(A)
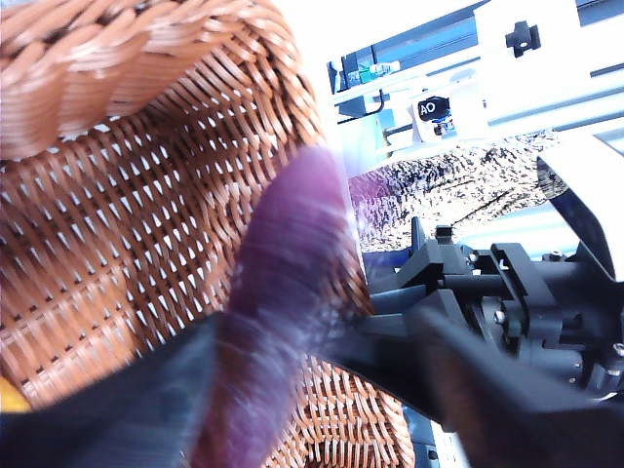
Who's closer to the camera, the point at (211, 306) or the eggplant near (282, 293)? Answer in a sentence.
The eggplant near (282, 293) is nearer the lens.
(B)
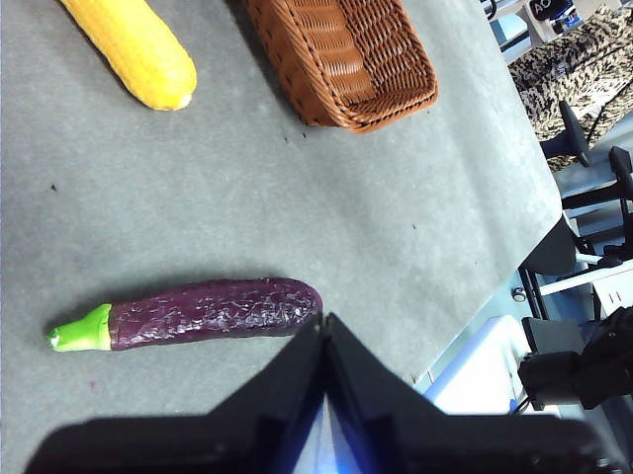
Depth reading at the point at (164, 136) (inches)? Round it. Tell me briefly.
Maybe 12 inches.
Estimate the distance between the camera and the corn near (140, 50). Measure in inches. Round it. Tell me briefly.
11 inches or so.
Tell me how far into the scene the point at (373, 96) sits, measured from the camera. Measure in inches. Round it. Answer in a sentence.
I'd estimate 20 inches.
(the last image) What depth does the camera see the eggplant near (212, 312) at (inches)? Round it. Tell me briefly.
Somewhere near 10 inches.
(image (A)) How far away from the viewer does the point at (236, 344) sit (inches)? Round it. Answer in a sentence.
The camera is 5 inches from the point at (236, 344).
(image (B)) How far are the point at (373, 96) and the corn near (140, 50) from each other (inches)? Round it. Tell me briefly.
Roughly 11 inches.
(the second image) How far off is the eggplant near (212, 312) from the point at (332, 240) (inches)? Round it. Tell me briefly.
Roughly 6 inches.
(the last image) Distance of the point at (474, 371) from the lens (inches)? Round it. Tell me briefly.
Looks like 20 inches.
